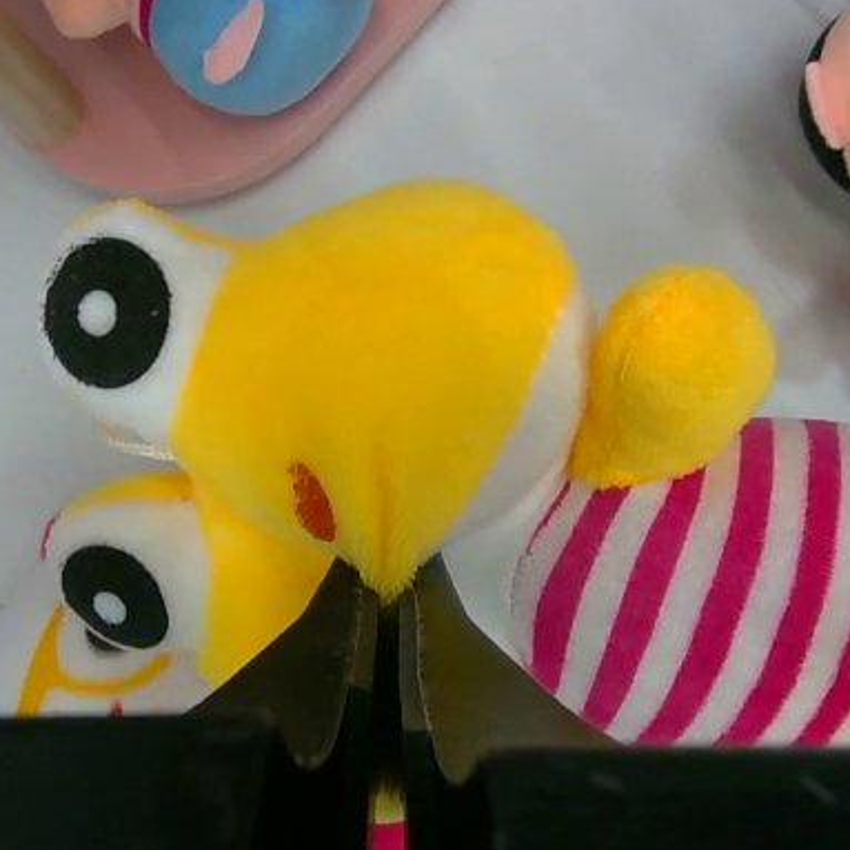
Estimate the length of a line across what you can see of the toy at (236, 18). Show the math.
Physical span ≈ 10.9 cm
Edge pixels: (54, 18), (367, 18)
Span in the image = 367 − 54 = 313 px
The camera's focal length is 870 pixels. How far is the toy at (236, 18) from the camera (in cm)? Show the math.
Depth = focal length × physical span / span in the image = 870 × 10.9 / 313 = 30.3 cm
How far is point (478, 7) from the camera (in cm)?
36.9
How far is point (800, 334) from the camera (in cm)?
34.4
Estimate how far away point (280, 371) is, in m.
0.128
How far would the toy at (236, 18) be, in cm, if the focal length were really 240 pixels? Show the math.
Depth = focal length × physical span / span in the image = 240 × 10.9 / 313 = 8.4 cm
